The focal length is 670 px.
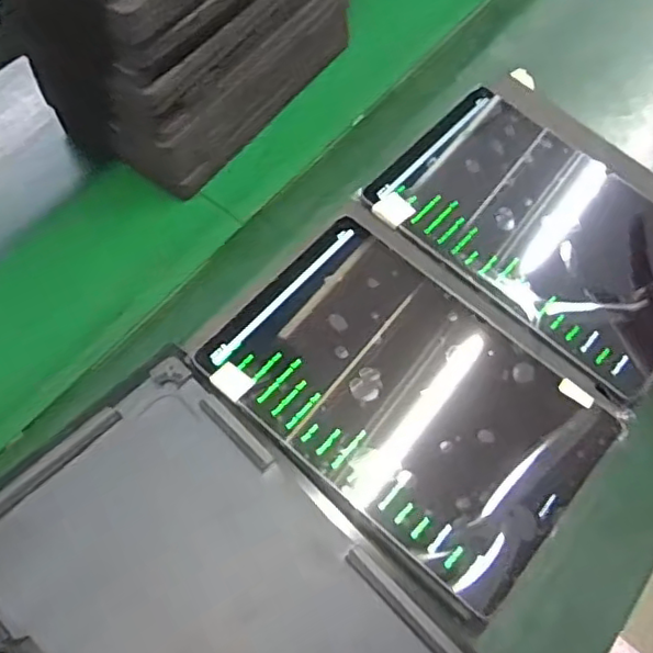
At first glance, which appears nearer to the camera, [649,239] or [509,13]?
[649,239]

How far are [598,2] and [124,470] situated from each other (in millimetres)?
668

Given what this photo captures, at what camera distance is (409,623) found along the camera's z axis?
1.318ft

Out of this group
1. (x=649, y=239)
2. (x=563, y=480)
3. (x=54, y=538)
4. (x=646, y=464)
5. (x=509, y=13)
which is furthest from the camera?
(x=509, y=13)

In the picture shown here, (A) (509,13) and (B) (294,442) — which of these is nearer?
(B) (294,442)

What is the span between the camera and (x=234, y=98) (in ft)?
1.76

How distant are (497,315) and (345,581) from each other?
217mm

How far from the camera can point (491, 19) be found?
2.181ft

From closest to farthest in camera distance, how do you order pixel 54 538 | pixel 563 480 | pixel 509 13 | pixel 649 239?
pixel 54 538 → pixel 563 480 → pixel 649 239 → pixel 509 13

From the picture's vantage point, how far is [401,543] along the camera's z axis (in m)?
0.42

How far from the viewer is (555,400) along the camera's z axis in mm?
465

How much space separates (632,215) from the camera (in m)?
0.56

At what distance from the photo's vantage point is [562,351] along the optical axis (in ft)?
1.59

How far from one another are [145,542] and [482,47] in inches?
21.21

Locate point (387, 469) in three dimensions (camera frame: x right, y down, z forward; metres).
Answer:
(0.040, 0.093, 0.436)

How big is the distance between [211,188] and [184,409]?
220 millimetres

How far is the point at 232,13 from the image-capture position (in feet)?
1.61

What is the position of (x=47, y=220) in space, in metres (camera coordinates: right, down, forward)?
(-0.246, -0.094, 0.590)

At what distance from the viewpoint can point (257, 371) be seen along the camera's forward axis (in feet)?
1.50

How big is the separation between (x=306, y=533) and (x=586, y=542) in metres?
0.20

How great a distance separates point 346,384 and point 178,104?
241 mm

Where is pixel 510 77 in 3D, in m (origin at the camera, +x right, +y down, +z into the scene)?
(0.173, -0.234, 0.628)

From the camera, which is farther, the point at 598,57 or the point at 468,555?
the point at 598,57
